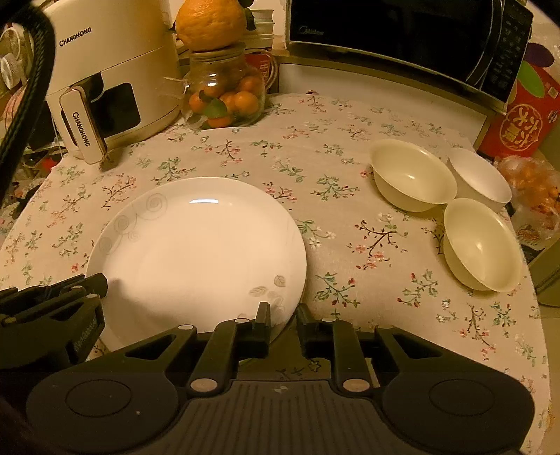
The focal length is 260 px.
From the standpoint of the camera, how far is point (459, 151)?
0.996ft

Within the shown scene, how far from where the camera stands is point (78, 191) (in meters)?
0.29

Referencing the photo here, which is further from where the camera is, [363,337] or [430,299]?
[430,299]

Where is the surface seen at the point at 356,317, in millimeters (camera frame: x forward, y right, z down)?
(209, 64, 61)

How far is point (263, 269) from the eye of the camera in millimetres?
186

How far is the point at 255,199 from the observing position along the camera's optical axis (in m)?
0.20

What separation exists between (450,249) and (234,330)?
22.0cm

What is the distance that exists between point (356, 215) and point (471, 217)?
0.15 metres

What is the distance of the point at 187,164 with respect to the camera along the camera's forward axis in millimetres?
309

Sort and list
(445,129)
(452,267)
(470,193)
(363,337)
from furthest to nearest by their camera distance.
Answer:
(445,129), (470,193), (452,267), (363,337)

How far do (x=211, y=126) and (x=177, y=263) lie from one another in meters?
0.25

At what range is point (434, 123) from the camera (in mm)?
449

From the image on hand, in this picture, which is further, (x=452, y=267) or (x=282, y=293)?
(x=452, y=267)

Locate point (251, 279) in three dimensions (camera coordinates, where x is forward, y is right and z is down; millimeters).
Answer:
(184, -21, 24)

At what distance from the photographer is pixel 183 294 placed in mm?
181

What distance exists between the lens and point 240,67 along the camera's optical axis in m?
0.32

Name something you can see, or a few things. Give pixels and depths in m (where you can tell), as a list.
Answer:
- red box (522, 119)
- black microwave (403, 35)
- plate (200, 245): 0.203 m

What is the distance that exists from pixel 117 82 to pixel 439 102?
59.7 centimetres
